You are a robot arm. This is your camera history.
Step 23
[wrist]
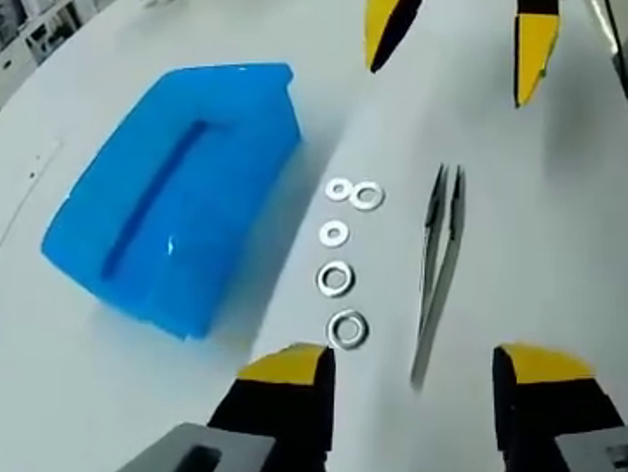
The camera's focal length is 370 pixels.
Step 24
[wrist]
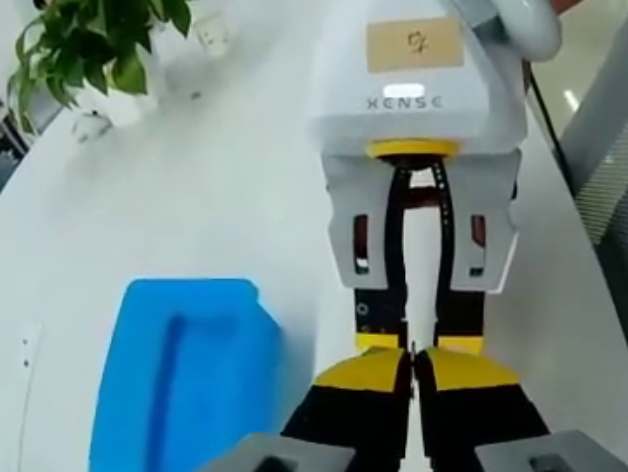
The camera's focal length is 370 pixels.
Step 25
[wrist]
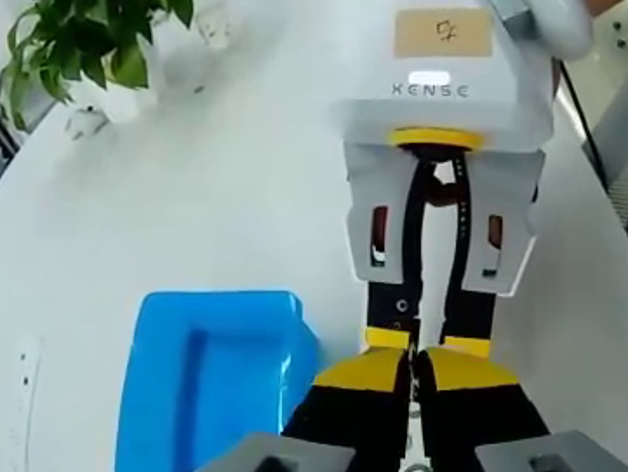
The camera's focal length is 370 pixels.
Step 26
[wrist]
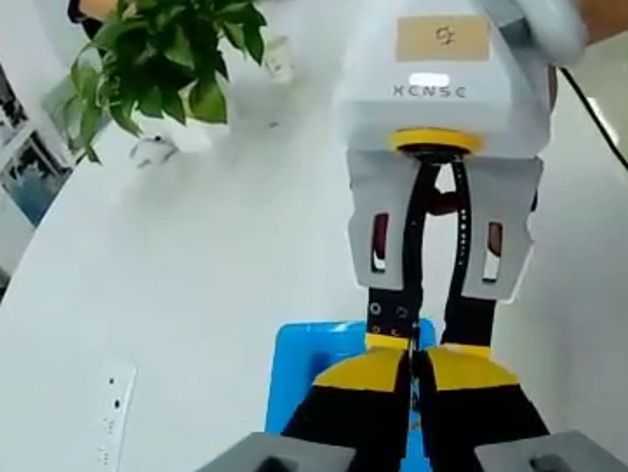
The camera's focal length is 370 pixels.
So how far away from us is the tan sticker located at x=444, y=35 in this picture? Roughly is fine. Its depth is about 8 cm.
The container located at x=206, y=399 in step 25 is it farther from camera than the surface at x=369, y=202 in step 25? Yep
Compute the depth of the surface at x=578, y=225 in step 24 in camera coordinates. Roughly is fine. The surface at x=578, y=225 in step 24 sits about 23 cm away.
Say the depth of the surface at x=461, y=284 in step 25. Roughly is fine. The camera is 15 cm from the surface at x=461, y=284 in step 25.
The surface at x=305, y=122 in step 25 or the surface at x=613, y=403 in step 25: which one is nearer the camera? The surface at x=613, y=403 in step 25 sits closer.
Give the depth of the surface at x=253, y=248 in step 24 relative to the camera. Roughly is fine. Estimated at 32 cm.
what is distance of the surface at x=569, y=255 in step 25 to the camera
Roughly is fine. Depth: 21 cm.
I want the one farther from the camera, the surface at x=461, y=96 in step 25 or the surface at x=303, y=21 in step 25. The surface at x=303, y=21 in step 25 is more distant.
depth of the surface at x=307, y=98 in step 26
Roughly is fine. The surface at x=307, y=98 in step 26 sits about 62 cm away.
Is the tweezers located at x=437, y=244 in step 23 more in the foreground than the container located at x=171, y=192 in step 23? Yep
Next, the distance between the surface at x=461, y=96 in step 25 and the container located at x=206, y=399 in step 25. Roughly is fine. My estimate is 25 cm.
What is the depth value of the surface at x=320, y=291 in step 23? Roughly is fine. Estimated at 18 cm.
